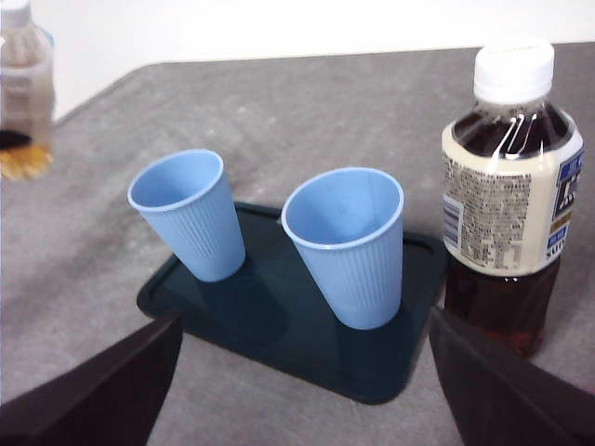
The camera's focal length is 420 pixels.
> If paper is unrolled rightward across the image from beyond both, which of the blue cup at (341, 218) or the dark bottle at (513, 152) vanishes under it first?
the blue cup
> With only rightward moves allowed in the camera's view, which of the blue cup at (341, 218) or the label at (507, 206) should be moved to close the gap between them?
the blue cup
> Starting at the middle of the photo, does the path to the label at (507, 206) head away from or towards the right border?
towards
> Which direction, left or right, in the camera's frame, would you tell someone to slide the gripper so it sits level with the dark bottle at (513, 152) side to side?
right
